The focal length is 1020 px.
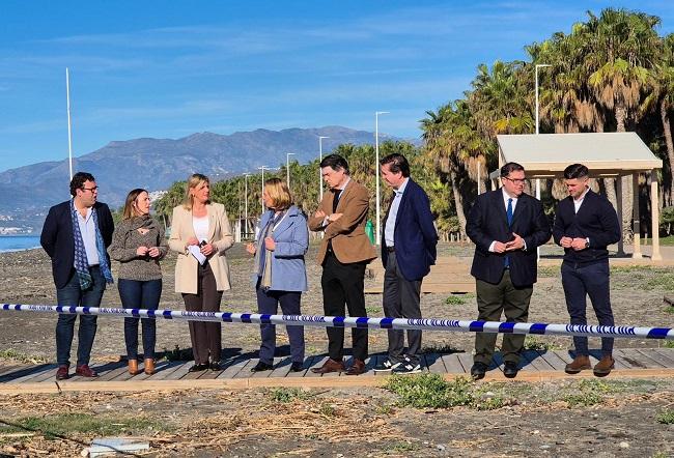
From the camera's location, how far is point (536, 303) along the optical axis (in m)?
18.7

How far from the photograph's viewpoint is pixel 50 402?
28.0ft

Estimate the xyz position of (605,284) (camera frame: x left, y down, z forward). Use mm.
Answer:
(-2343, 485, 8930)

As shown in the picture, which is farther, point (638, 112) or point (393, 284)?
point (638, 112)

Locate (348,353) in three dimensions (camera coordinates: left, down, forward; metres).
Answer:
(-0.13, 1.37, 11.16)

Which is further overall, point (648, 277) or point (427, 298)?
point (648, 277)

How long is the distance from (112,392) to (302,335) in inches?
71.0

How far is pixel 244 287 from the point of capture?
25.2m

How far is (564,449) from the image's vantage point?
6.56 metres

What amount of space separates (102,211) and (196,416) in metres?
2.64

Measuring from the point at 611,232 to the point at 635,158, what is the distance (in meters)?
21.2

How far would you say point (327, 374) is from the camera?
9336 mm

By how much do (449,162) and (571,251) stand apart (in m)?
57.1

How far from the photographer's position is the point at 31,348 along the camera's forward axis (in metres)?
13.1

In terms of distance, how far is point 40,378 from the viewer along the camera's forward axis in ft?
31.5

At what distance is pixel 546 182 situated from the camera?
65875mm

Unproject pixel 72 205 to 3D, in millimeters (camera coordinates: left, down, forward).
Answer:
(2437, -215, 9398)

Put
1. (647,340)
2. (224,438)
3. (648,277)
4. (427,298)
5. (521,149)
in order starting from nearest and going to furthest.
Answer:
(224,438), (647,340), (427,298), (648,277), (521,149)

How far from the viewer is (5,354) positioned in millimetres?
12055

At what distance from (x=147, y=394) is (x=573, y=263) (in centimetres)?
389

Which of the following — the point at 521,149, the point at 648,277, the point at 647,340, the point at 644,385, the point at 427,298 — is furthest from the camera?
the point at 521,149

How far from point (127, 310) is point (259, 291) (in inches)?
50.3

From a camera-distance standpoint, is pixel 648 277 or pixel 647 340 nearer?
pixel 647 340
